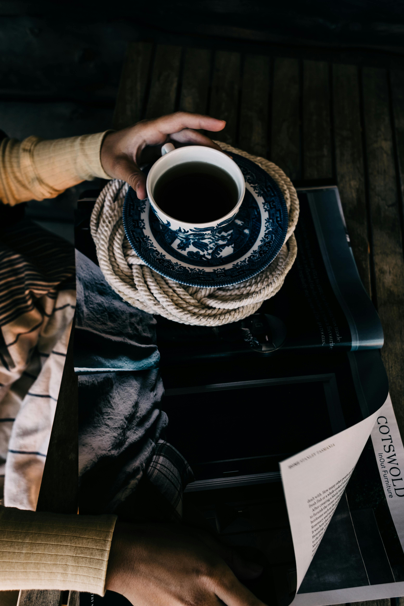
How far into the scene is the open magazine at (300,299), counting from the camera (m)? A rough figure will do.
Roughly 0.41 m

What's the camera depth reading for the coiled rope trivet (m)? A rough figure will do.
Roughly 0.36 m

depth of the white teacup
[m] A rough figure will do.
Roughly 0.36 m

Camera-to-spot at (336,144) range (m)? A rough figure will do.
Roughly 0.50 m

Please report the distance between the lens and the blue and white saucer. [m] A rough figure will do.
Roughly 0.35 m

